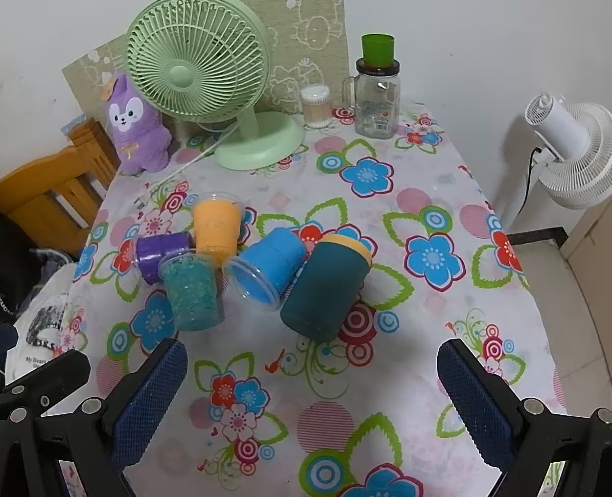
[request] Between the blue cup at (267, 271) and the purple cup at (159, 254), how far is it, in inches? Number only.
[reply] 6.0
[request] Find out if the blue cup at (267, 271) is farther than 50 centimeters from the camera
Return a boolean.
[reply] false
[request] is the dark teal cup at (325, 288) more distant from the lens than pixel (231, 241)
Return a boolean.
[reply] false
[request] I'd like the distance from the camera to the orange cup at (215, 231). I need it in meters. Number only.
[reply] 0.367
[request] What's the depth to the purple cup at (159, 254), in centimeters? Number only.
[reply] 35.1
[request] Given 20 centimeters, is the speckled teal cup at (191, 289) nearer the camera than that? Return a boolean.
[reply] false
